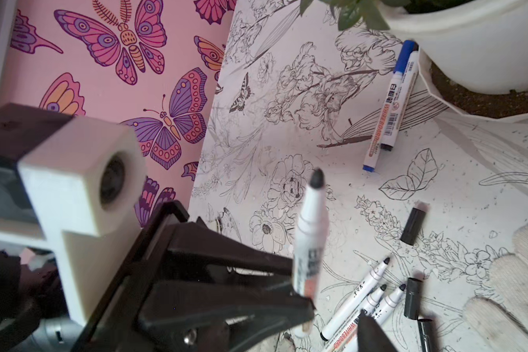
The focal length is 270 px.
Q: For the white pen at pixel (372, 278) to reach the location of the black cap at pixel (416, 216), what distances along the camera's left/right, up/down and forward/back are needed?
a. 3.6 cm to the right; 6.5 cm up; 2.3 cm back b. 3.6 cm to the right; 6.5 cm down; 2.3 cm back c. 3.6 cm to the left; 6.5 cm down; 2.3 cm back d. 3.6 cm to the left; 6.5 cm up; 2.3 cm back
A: a. 3.6 cm to the right; 6.5 cm up; 2.3 cm back
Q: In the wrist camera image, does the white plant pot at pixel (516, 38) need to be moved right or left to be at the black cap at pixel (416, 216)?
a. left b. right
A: a. left
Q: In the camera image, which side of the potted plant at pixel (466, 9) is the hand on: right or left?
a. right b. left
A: b. left
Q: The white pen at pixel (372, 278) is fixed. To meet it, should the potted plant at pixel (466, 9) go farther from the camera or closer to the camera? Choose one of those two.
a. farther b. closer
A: a. farther
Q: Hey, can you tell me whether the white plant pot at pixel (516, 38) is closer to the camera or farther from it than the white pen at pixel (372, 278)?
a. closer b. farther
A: a. closer
